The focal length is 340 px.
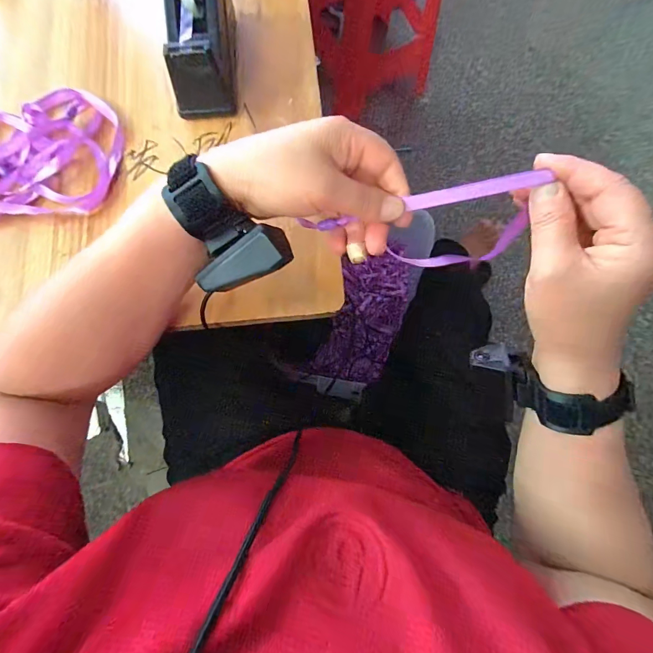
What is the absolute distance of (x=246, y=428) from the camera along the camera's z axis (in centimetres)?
70.2

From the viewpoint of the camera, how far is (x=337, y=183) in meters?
0.21

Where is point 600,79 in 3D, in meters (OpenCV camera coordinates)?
(0.993, -0.904, 1.281)

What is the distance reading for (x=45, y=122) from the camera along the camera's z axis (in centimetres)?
32.9

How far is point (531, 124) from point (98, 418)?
172.1cm

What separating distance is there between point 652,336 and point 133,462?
156.0 centimetres

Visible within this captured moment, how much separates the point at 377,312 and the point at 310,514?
0.66m

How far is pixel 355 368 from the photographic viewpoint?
2.881ft

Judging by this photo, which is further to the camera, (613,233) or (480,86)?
(480,86)

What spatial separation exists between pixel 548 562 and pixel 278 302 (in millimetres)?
325

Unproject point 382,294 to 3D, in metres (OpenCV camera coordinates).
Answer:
(0.133, -0.080, 0.848)

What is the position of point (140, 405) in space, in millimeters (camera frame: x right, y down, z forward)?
(-557, 233, 983)

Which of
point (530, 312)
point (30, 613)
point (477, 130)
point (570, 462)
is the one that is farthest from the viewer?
point (477, 130)

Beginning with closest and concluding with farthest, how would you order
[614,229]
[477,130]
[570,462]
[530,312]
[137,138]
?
[614,229], [530,312], [570,462], [137,138], [477,130]

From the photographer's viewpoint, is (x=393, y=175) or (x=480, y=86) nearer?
(x=393, y=175)

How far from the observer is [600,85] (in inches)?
50.75

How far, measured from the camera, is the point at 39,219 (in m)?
0.32

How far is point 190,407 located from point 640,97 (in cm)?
185.6

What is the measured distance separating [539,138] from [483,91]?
0.889 feet

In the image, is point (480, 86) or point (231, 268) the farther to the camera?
point (480, 86)

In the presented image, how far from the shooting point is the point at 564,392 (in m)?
0.25

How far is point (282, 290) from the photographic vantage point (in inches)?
12.32

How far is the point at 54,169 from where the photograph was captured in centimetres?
31.7
